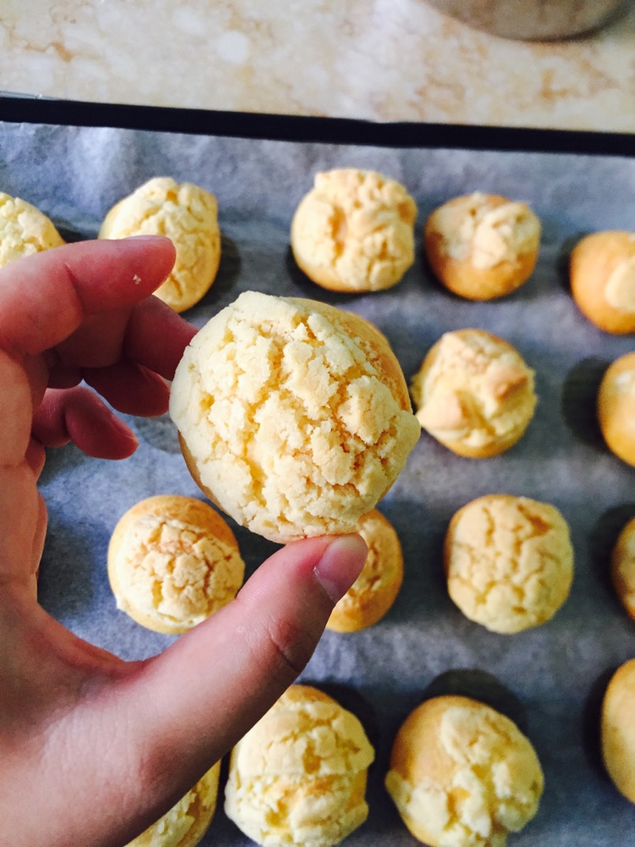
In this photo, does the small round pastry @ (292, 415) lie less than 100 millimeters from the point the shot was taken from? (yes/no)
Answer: No
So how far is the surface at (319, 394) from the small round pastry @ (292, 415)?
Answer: The distance is about 7 millimeters.
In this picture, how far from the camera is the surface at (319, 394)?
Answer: Maybe 166 millimeters.
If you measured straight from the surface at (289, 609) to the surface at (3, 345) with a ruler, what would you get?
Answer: Somewhere around 79 millimeters.
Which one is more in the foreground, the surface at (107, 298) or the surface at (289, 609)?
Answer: The surface at (289, 609) sits closer.
